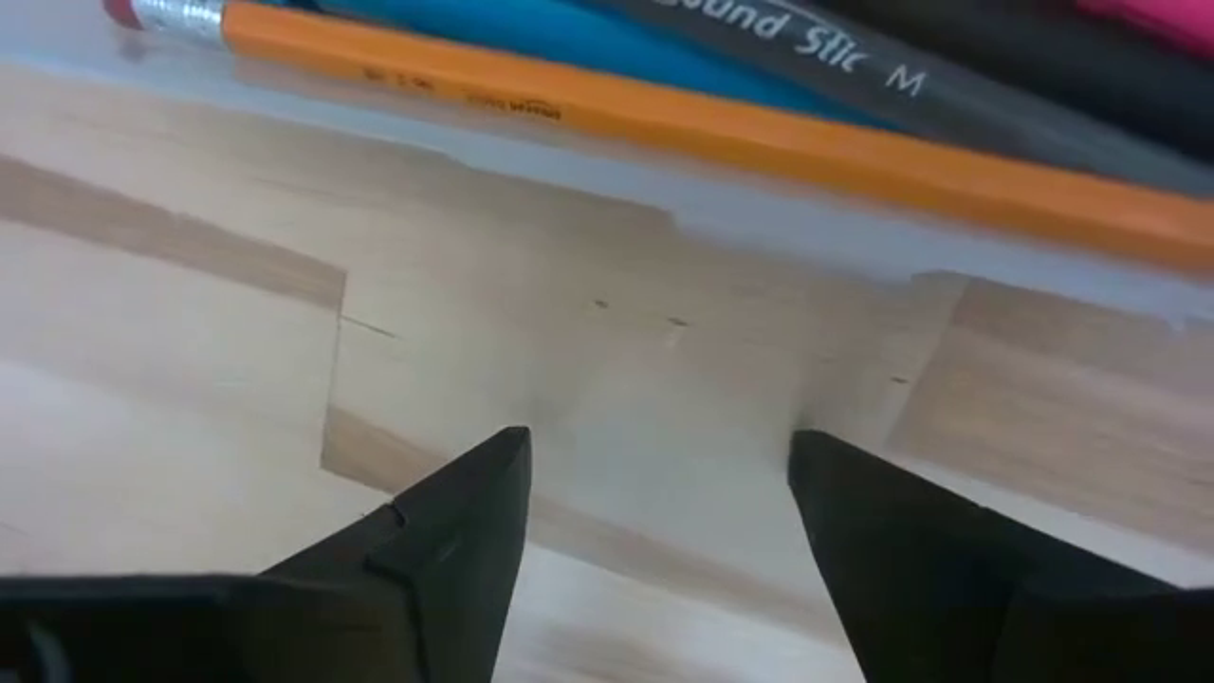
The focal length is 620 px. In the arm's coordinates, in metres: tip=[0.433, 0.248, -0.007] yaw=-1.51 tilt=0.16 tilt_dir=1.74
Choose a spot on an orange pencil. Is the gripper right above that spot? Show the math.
Orange pencil: at (1140, 224)
Where the gripper would land: (667, 449)
Gap right in the image ≈ 0.048 m
Gap up in the image ≈ 0.046 m
Image right, in the arm's axes = (cos(yaw), sin(yaw)) = (cos(-1.51), sin(-1.51)) = (0.061, -0.998)
Image up, in the arm's axes = (-sin(yaw), cos(yaw)) = (0.998, 0.061)
Move = gap right × image right + gap up × image up = 0.048 × (0.061, -0.998) + 0.046 × (0.998, 0.061) = (0.049, -0.045) m
Target = tip + move = (0.433, 0.248) + (0.049, -0.045) = (0.482, 0.203) m
Length of the move = √(0.049² + (-0.045)²) = 0.067 m
Lined up (within 0.02 m)? 0.067 ≥ 0.02, so no
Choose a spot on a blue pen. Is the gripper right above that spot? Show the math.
Blue pen: at (659, 59)
Where the gripper would land: (667, 449)
Gap right in the image ≈ -0.002 m
Gap up in the image ≈ 0.062 m
Image right, in the arm's axes = (cos(yaw), sin(yaw)) = (cos(-1.51), sin(-1.51)) = (0.061, -0.998)
Image up, in the arm's axes = (-sin(yaw), cos(yaw)) = (0.998, 0.061)
Move = gap right × image right + gap up × image up = -0.002 × (0.061, -0.998) + 0.062 × (0.998, 0.061) = (0.062, 0.006) m
Target = tip + move = (0.433, 0.248) + (0.062, 0.006) = (0.495, 0.254) m
Length of the move = √(0.062² + 0.006²) = 0.062 m
Lined up (within 0.02 m)? 0.062 ≥ 0.02, so no
